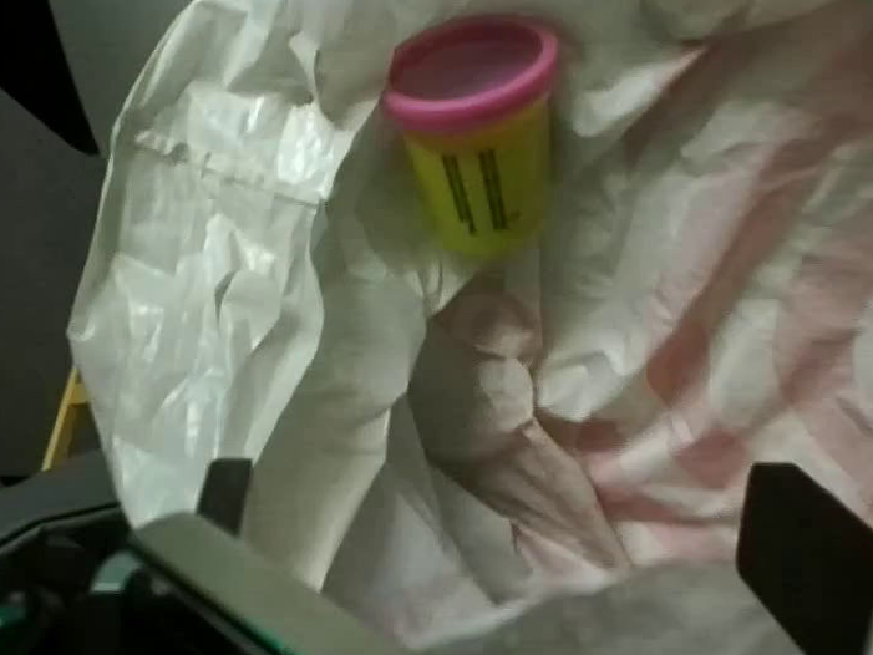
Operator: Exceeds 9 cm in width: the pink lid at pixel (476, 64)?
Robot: nope
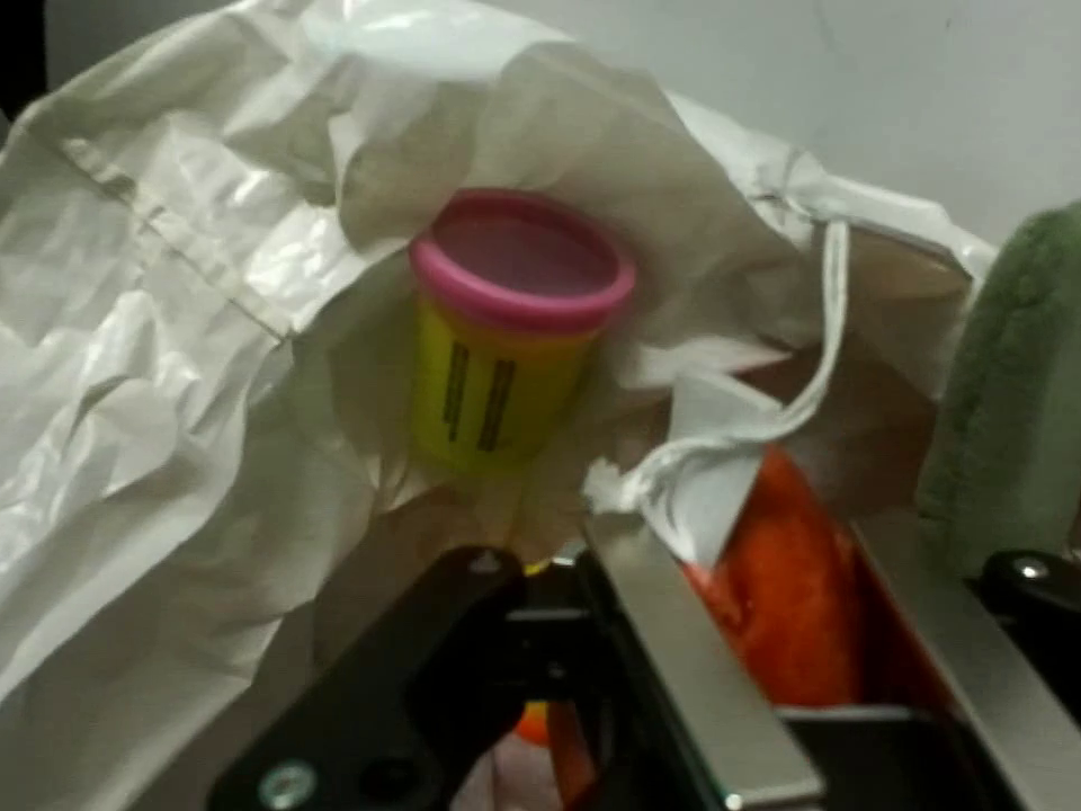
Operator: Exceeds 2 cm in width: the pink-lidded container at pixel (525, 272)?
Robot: yep
